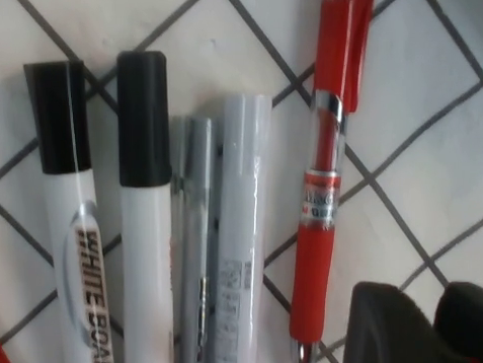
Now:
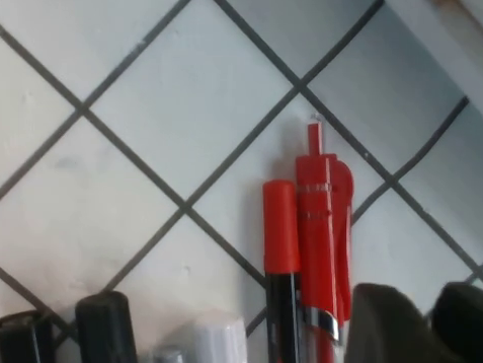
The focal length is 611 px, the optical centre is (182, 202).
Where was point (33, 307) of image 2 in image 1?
[67, 58]
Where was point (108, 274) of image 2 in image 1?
[139, 36]
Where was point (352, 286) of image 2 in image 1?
[364, 78]
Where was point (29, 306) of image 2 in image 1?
[63, 56]
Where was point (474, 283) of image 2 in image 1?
[477, 90]
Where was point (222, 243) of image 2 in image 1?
[248, 20]
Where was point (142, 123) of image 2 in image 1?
out of view
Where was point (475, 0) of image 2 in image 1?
out of view
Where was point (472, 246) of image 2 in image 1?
[481, 54]
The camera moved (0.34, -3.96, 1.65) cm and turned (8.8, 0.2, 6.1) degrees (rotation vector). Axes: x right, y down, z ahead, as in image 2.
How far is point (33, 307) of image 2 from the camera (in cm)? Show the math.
Same point in image 1: (67, 58)
Lens distortion: small
Without the rotation = (67, 58) rotated by (-8.8, -0.2, -6.1) degrees = (58, 167)
Shift in y = 167 - 307 = -140 px
Pixels from centre = 167 - 202 = -35 px
Depth = (focal length * move down - pixels from centre * move ahead) / shift = (611 * (-3.96) - (-35) * 1.65) / (-140) = (-2419.56 - (-57.75)) / (-140) = -2361.81 / (-140) = 16.9 cm
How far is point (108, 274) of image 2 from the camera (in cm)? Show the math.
Same point in image 1: (139, 36)
Lens distortion: small
Without the rotation = (139, 36) rotated by (-8.8, -0.2, -6.1) degrees = (126, 139)
Shift in y = 139 - 274 = -135 px
Pixels from centre = 139 - 202 = -63 px
Depth = (focal length * move down - pixels from centre * move ahead) / shift = (611 * (-3.96) - (-63) * 1.65) / (-135) = (-2419.56 - (-103.95)) / (-135) = -2315.61 / (-135) = 17.2 cm
